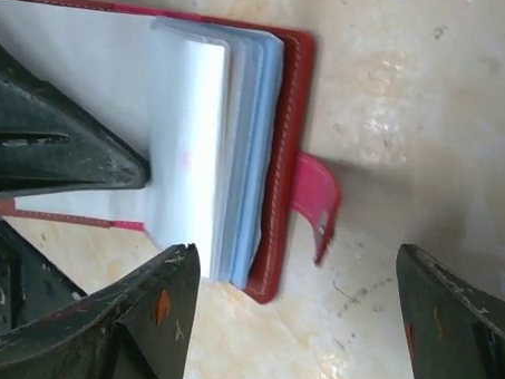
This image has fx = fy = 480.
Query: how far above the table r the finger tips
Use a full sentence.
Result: The tool tip's height over the table is 0.024 meters.
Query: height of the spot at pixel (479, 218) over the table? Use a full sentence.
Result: The spot at pixel (479, 218) is 0.000 meters above the table.
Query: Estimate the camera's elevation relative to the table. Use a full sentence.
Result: The lens's height over the table is 0.133 meters.
